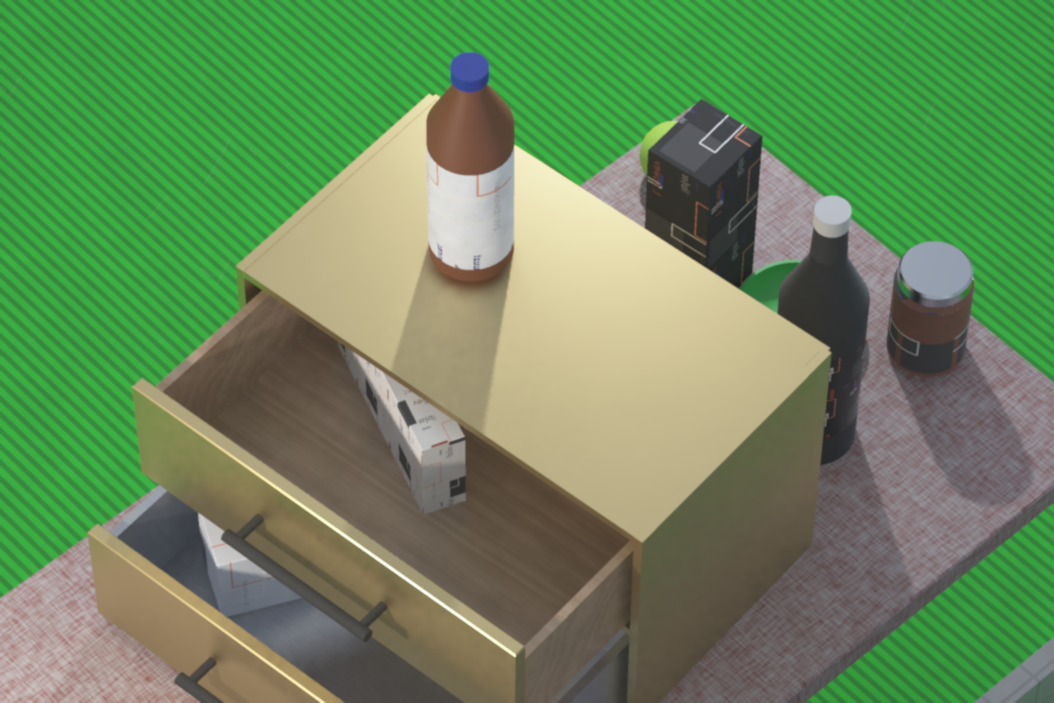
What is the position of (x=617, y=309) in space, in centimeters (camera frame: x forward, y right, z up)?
(341.9, 7.2, 3.4)

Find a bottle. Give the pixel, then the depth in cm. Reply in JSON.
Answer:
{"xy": [470, 174], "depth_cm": 332.9}

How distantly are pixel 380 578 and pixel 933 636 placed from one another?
113.3cm

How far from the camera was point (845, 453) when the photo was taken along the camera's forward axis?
366.2cm

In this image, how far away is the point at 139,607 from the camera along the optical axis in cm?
348.2

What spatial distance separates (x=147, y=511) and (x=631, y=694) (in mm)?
426

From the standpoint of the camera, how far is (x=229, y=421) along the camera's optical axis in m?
3.507

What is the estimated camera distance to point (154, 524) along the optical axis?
3.522m

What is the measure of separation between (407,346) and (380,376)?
5.4 centimetres

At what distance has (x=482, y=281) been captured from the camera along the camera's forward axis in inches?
135.24

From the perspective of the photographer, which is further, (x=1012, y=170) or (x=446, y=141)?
(x=1012, y=170)

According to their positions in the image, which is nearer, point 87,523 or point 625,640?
point 625,640

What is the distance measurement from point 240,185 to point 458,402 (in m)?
1.336

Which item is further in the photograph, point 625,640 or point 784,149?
point 784,149

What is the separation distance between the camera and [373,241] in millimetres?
3460

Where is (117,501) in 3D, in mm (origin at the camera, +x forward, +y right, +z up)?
(4396, -423, -155)

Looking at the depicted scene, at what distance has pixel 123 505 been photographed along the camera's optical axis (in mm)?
4394

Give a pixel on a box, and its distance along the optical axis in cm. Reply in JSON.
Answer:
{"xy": [706, 191], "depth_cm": 358.5}

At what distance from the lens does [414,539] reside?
11.273ft
